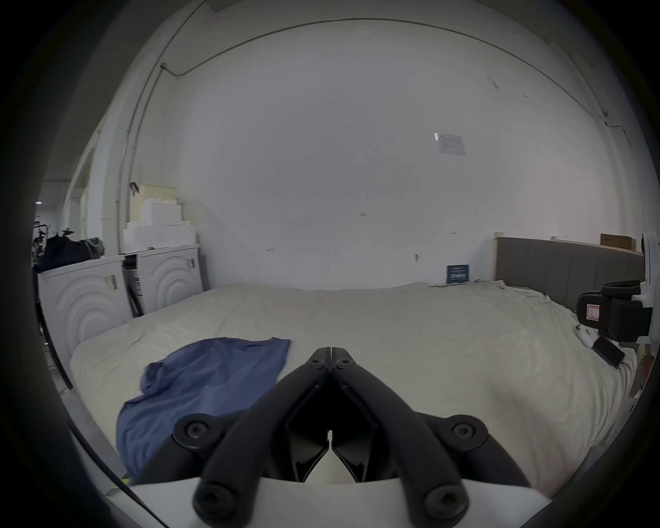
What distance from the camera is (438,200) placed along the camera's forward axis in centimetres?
110.1

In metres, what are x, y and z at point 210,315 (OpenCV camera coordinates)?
(-0.548, 0.231, 0.763)

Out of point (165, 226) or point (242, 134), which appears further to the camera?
point (242, 134)

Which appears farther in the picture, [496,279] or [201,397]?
[496,279]

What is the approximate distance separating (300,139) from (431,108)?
3.269 ft

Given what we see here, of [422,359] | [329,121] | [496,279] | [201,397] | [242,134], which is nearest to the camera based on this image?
[201,397]

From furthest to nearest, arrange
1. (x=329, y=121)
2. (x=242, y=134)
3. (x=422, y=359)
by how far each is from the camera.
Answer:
(x=242, y=134), (x=329, y=121), (x=422, y=359)

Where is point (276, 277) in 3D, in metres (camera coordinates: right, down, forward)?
(-0.380, 0.088, 1.331)

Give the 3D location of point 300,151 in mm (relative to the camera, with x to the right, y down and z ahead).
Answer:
(-203, -771, 1173)

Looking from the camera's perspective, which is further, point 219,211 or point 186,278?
point 219,211

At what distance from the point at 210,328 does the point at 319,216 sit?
0.902 metres

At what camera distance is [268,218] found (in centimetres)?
127.7

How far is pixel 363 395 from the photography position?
0.066 meters

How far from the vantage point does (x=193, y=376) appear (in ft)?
1.144

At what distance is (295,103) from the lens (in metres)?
1.115

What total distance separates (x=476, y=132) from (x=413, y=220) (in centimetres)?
92.5

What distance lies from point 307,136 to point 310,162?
206 mm

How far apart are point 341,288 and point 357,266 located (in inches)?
7.12

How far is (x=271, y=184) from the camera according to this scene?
1.237 m

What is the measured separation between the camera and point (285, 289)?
1219mm

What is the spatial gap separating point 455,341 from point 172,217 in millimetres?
1691

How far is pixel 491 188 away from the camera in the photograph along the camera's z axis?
3.331ft

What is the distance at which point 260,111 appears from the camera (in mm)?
1157
